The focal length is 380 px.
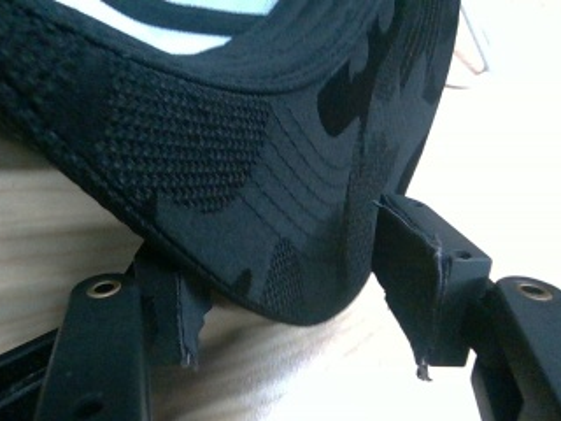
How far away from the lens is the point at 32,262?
9.6 centimetres

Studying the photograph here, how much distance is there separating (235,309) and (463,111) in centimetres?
17.3

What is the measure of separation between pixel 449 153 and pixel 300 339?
4.94 inches

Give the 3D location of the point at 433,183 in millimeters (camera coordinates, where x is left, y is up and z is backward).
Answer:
(-69, 12, -176)

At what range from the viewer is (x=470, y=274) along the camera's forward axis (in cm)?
7.3

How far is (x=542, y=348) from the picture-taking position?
0.058 meters

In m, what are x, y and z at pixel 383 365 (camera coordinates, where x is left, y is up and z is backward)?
(-0.033, -0.051, -0.125)

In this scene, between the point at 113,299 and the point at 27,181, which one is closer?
the point at 113,299

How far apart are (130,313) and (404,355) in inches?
3.94

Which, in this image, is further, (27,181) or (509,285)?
(27,181)

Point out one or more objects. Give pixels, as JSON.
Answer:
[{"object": "dark patterned brim", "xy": [256, 165]}]

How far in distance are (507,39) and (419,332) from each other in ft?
0.932

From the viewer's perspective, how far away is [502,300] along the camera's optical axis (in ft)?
0.223

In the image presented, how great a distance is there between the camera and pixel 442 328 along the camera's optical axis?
77mm

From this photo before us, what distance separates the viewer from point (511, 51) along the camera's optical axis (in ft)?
0.905

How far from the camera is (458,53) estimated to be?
0.239 m

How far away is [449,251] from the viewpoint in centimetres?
7.5

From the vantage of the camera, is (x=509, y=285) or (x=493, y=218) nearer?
(x=509, y=285)
